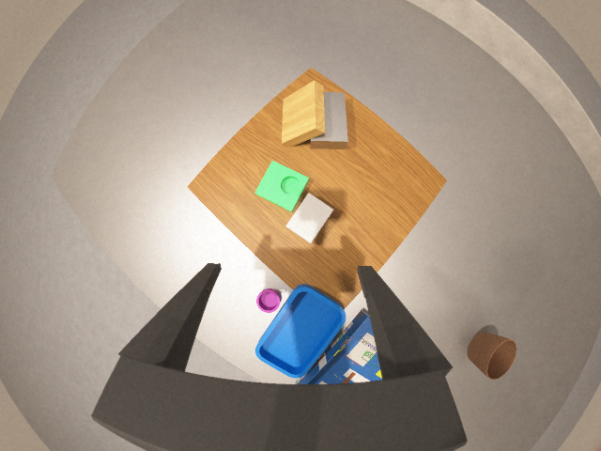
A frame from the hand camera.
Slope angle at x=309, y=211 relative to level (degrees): 0
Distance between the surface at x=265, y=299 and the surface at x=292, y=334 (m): 0.072
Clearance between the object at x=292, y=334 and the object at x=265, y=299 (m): 0.005
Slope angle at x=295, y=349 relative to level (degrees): 0
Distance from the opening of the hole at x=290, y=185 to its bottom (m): 0.012
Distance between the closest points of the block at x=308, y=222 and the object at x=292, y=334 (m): 0.064
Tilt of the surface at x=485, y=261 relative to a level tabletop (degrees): 0
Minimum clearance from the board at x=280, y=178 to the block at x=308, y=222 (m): 0.007
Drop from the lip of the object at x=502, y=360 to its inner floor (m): 0.072
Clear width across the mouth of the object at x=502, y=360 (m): 0.078
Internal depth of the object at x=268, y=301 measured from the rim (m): 0.017
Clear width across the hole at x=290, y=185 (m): 0.030
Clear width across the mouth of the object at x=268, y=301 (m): 0.029
